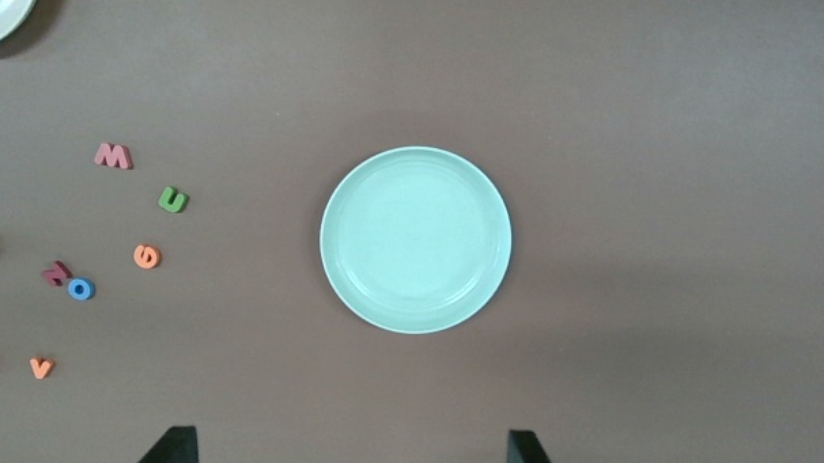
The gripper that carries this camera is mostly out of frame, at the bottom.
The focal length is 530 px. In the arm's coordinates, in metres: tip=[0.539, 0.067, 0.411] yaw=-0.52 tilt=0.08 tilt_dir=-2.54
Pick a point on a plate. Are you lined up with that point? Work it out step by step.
Plate: at (414, 234)
Spot straight below the gripper: (391, 235)
Offset right in the picture ≈ 0.024 m
Offset up in the picture ≈ 0.000 m
Picture right, in the arm's axes = (cos(yaw), sin(yaw)) = (cos(-0.52), sin(-0.52)) = (0.868, -0.497)
Picture up, in the arm's axes = (-sin(yaw), cos(yaw)) = (0.497, 0.868)
Move = offset right · picture right + offset up · picture up = 0.024 · (0.868, -0.497) + 0.000 · (0.497, 0.868) = (0.021, -0.012) m
Target = tip + move = (0.539, 0.067) + (0.021, -0.012) = (0.560, 0.055) m
Distance to move = √(0.021² + (-0.012)²) = 0.024 m
Lined up (within 0.02 m)? 0.024 ≥ 0.02, so no
